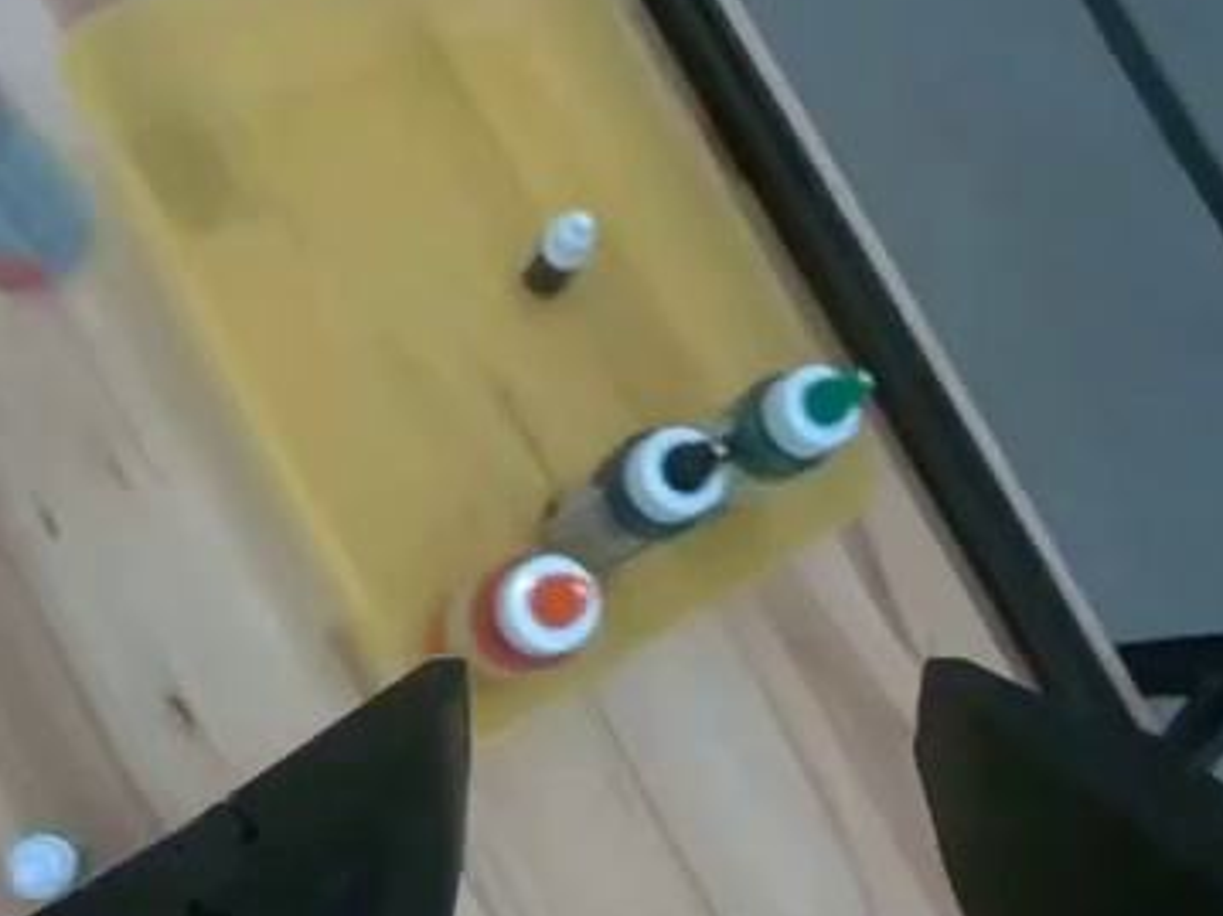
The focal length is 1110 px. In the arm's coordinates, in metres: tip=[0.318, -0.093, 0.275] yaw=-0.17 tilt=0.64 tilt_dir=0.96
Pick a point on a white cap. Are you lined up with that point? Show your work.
White cap: at (45, 856)
Where the gripper would land if it went straight down: (364, 728)
Gap right in the picture ≈ -0.092 m
Gap up in the picture ≈ -0.036 m
Picture right, in the arm's axes = (cos(yaw), sin(yaw)) = (cos(-0.17), sin(-0.17)) = (0.986, -0.169)
Picture up, in the arm's axes = (-sin(yaw), cos(yaw)) = (0.169, 0.986)
Move = gap right × picture right + gap up × picture up = -0.092 × (0.986, -0.169) + (-0.036) × (0.169, 0.986) = (-0.097, -0.020) m
New position = tip + move = (0.318, -0.093) + (-0.097, -0.020) = (0.221, -0.113) m
Distance to move = √((-0.097)² + (-0.020)²) = 0.099 m
Lined up (within 0.02 m)? 0.099 ≥ 0.02, so no
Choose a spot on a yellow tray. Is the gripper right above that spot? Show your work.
Yellow tray: at (362, 107)
Where the gripper would land if it went straight down: (364, 728)
Gap right in the picture ≈ -0.010 m
Gap up in the picture ≈ 0.238 m
Picture right, in the arm's axes = (cos(yaw), sin(yaw)) = (cos(-0.17), sin(-0.17)) = (0.986, -0.169)
Picture up, in the arm's axes = (-sin(yaw), cos(yaw)) = (0.169, 0.986)
Move = gap right × picture right + gap up × picture up = -0.010 × (0.986, -0.169) + 0.238 × (0.169, 0.986) = (0.030, 0.236) m
New position = tip + move = (0.318, -0.093) + (0.030, 0.236) = (0.348, 0.143) m
Distance to move = √(0.030² + 0.236²) = 0.238 m
Lined up (within 0.02 m)? 0.238 ≥ 0.02, so no
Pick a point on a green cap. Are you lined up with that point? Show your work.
Green cap: at (839, 389)
Where the gripper would land if it went straight down: (364, 728)
Gap right in the picture ≈ 0.130 m
Gap up in the picture ≈ 0.102 m
Picture right, in the arm's axes = (cos(yaw), sin(yaw)) = (cos(-0.17), sin(-0.17)) = (0.986, -0.169)
Picture up, in the arm's axes = (-sin(yaw), cos(yaw)) = (0.169, 0.986)
Move = gap right × picture right + gap up × picture up = 0.130 × (0.986, -0.169) + 0.102 × (0.169, 0.986) = (0.145, 0.079) m
New position = tip + move = (0.318, -0.093) + (0.145, 0.079) = (0.463, -0.014) m
Distance to move = √(0.145² + 0.079²) = 0.165 m
Lined up (within 0.02 m)? 0.165 ≥ 0.02, so no
